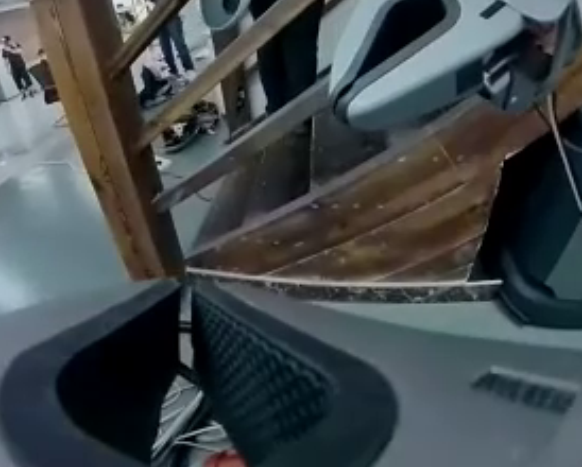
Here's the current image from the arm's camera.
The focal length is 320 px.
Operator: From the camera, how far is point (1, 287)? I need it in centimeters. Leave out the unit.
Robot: 119.6
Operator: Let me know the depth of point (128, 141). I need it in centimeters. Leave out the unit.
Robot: 73.4
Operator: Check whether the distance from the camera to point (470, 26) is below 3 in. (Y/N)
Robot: N.
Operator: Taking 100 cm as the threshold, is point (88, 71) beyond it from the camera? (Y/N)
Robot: N.
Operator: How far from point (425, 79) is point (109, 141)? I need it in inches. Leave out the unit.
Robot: 30.5
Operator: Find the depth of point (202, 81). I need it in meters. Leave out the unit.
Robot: 0.625
